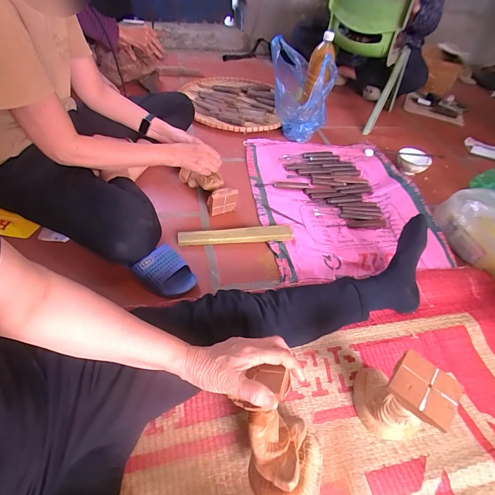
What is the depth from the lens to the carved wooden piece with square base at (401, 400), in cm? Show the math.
Edge pixels: (352, 393), (463, 393)
Real size across the line of sight ≈ 16.9 cm
Size in the image = 463 - 352 = 111 px
Focal length ≈ 300 px
Distance = focal length × real size / size in the image = 300 × 16.9 / 111 = 45.7 cm
